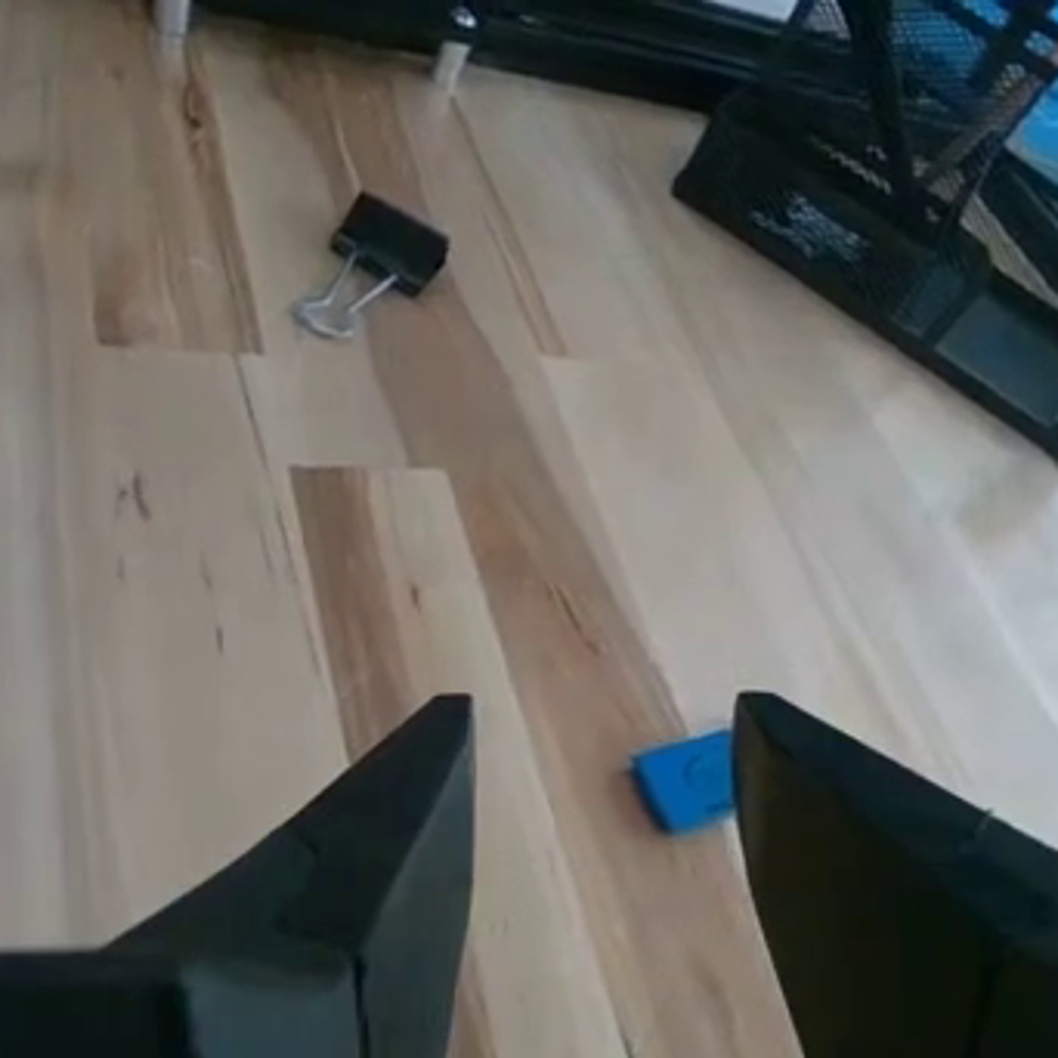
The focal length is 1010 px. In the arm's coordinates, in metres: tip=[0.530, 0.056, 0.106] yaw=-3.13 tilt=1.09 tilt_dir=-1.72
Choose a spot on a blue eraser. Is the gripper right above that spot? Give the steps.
Blue eraser: pixel (685, 778)
Spot straight below the gripper: (401, 1015)
Offset right in the image ≈ 0.063 m
Offset up in the image ≈ 0.058 m
Image right, in the arm's axes = (cos(yaw), sin(yaw)) = (cos(-3.13), sin(-3.13)) = (-1.000, -0.012)
Image up, in the arm's axes = (-sin(yaw), cos(yaw)) = (0.012, -1.000)
Move = offset right × image right + offset up × image up = 0.063 × (-1.000, -0.012) + 0.058 × (0.012, -1.000) = (-0.062, -0.059) m
Target = tip + move = (0.530, 0.056) + (-0.062, -0.059) = (0.468, -0.003) m
Length of the move = √((-0.062)² + (-0.059)²) = 0.086 m
Lined up (within 0.02 m)? 0.086 ≥ 0.02, so no
